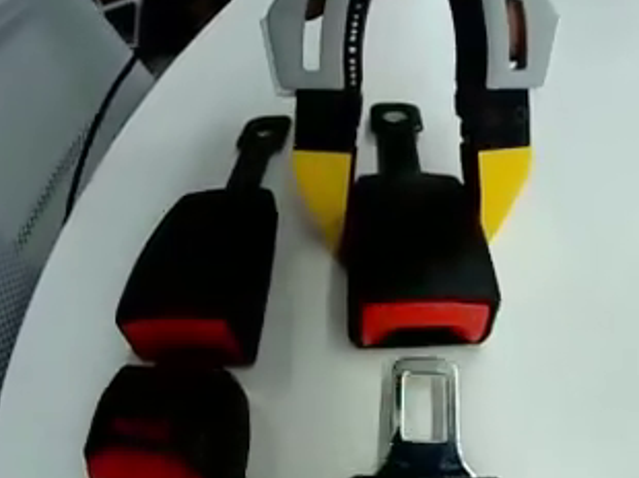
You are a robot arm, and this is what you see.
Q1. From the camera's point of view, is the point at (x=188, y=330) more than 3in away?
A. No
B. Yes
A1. B

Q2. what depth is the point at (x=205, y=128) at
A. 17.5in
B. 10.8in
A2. B

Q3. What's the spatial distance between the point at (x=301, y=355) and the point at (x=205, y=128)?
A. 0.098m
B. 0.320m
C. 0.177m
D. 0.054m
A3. C

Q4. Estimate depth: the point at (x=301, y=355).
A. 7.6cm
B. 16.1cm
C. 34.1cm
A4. B

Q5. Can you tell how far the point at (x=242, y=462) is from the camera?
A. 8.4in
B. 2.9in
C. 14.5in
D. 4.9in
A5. D

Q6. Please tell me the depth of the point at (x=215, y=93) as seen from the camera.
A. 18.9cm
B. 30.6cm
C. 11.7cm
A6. B

